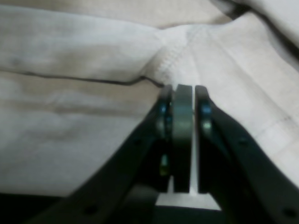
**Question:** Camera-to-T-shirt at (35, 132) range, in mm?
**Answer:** The range from the camera to the T-shirt at (35, 132) is 165 millimeters.

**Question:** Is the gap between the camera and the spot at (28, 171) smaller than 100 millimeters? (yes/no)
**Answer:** no

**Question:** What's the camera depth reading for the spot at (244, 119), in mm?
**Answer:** From where the picture was taken, the spot at (244, 119) is about 140 millimeters away.

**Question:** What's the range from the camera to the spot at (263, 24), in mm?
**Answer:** The camera's distance to the spot at (263, 24) comes out to 127 millimeters.

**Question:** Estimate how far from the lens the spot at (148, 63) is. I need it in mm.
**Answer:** The depth of the spot at (148, 63) is 141 millimeters.

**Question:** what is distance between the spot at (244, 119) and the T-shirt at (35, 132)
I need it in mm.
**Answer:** The straight-line distance between the spot at (244, 119) and the T-shirt at (35, 132) is 127 millimeters.

